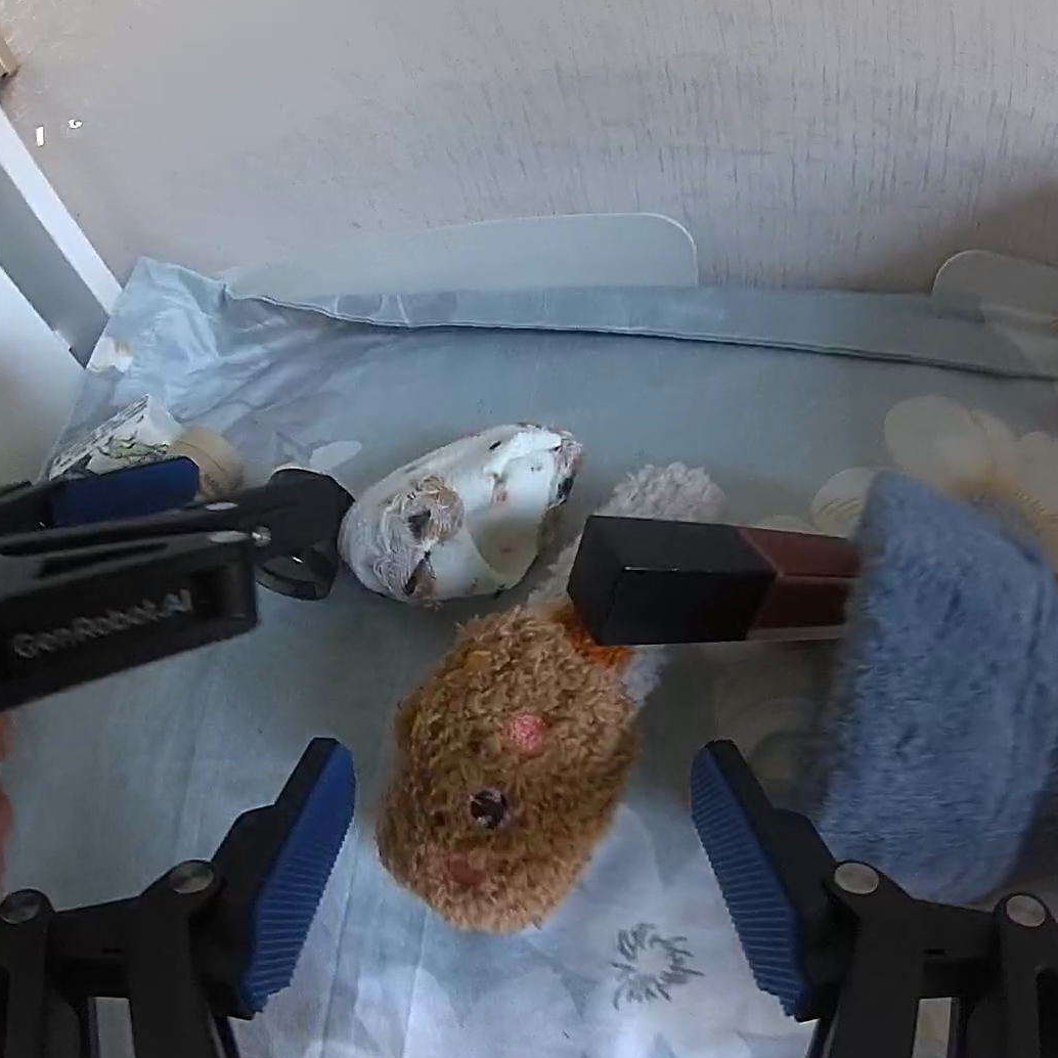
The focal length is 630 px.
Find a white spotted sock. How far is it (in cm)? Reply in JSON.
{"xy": [478, 527], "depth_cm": 18.3}
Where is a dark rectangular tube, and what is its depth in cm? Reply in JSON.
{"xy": [682, 588], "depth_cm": 12.7}
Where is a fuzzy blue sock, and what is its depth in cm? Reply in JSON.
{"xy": [959, 691], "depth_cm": 10.2}
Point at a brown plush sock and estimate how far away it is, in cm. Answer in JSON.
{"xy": [509, 803], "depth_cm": 11.9}
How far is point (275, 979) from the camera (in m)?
0.068
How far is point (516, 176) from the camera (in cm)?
21.9
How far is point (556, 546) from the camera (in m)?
0.195
